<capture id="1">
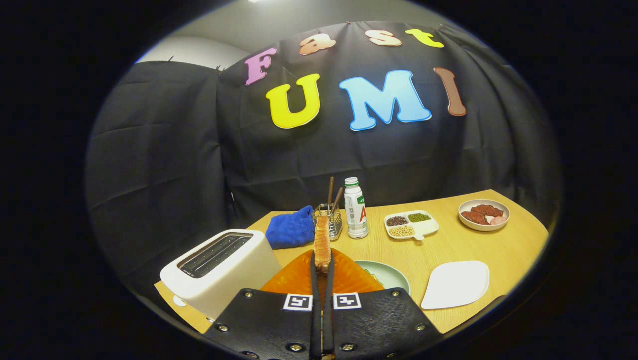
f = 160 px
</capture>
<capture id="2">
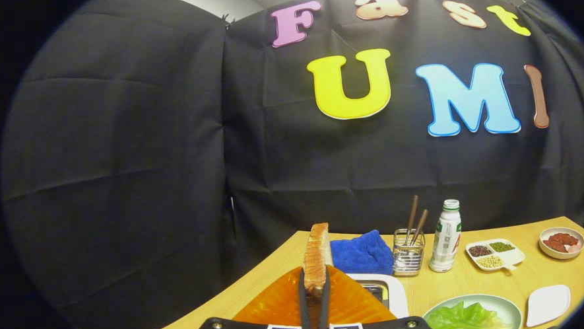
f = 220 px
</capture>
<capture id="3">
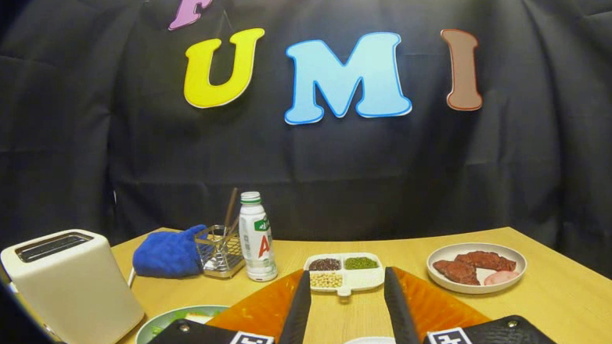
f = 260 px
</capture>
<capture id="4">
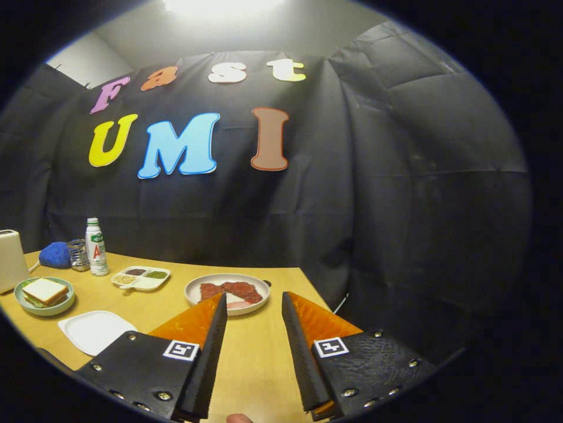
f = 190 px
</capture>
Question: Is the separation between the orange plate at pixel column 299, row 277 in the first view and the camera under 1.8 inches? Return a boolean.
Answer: false

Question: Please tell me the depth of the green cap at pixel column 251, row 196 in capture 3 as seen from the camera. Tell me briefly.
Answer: Estimated at 18.3 inches.

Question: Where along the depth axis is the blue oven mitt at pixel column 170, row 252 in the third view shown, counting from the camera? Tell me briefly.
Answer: 18.6 inches, roughly.

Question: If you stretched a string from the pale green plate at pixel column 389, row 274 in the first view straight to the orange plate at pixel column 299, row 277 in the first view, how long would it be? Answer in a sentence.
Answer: It comes to 10.3 inches.

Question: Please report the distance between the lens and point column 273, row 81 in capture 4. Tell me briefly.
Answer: 27.2 inches or so.

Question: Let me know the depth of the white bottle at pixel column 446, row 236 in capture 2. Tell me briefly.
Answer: Estimated at 13.9 inches.

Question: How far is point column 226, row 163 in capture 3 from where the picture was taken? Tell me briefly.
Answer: Looks like 29.5 inches.

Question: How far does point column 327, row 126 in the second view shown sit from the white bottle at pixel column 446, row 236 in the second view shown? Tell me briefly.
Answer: roughly 21.5 inches

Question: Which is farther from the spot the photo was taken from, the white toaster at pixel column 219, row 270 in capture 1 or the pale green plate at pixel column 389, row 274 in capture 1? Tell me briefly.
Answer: Looks like the pale green plate.

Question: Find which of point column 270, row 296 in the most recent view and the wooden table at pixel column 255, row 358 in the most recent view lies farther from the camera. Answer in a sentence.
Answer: My answer is point column 270, row 296 in the most recent view.

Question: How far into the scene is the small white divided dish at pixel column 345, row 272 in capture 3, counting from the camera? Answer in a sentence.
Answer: I'd estimate 18.3 inches.

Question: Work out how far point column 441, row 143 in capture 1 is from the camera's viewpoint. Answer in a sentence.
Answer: The depth is 20.8 inches.

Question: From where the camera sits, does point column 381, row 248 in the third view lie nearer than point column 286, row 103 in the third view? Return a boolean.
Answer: true

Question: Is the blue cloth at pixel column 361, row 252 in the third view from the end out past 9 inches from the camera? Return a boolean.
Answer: true

